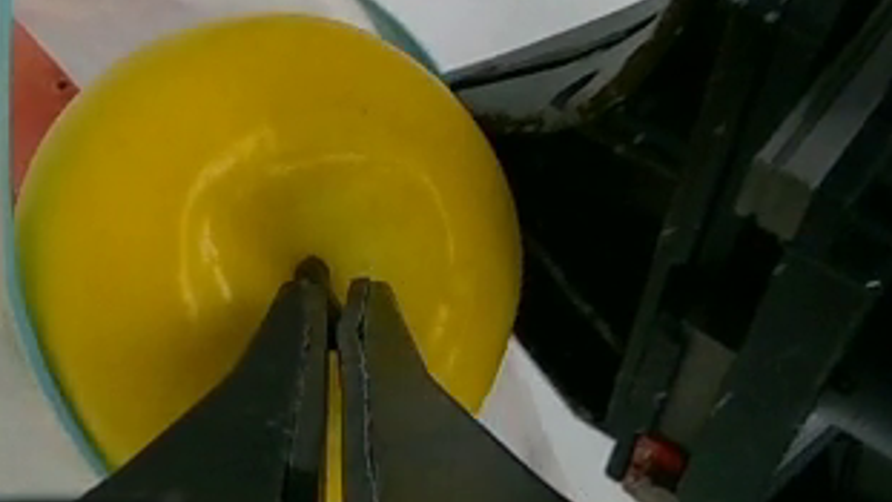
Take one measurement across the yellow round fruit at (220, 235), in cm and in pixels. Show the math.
Actual size ≈ 7.2 cm
Opposite edges: (20, 268), (507, 190)
Size in the image = √((507 − 20)² + (268 − 190)²) = 493 px
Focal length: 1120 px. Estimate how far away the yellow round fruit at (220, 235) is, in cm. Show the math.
Depth = focal length × actual size ÷ size in the image = 1120 × 7.2 ÷ 493 = 16.4 cm
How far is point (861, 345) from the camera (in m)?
0.139
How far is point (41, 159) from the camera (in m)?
0.159
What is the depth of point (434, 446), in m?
0.090
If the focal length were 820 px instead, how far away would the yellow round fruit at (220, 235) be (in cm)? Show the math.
Depth = focal length × actual size ÷ size in the image = 820 × 7.2 ÷ 493 = 12.0 cm
